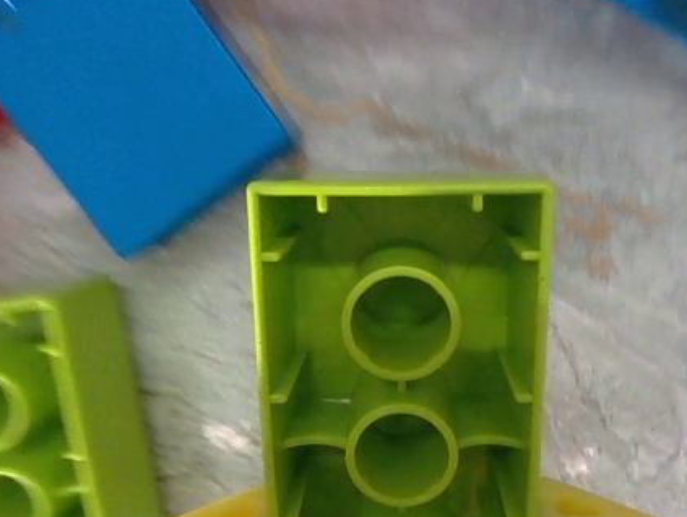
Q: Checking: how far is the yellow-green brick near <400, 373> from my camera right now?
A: About 3 in from the camera.
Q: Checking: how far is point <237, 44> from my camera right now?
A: About 4 in from the camera.
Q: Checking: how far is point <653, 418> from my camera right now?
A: About 4 in from the camera.
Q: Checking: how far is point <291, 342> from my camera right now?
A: About 3 in from the camera.
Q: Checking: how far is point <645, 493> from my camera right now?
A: About 4 in from the camera.
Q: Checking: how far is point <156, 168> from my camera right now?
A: About 4 in from the camera.
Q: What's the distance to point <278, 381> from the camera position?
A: That's 3 in.
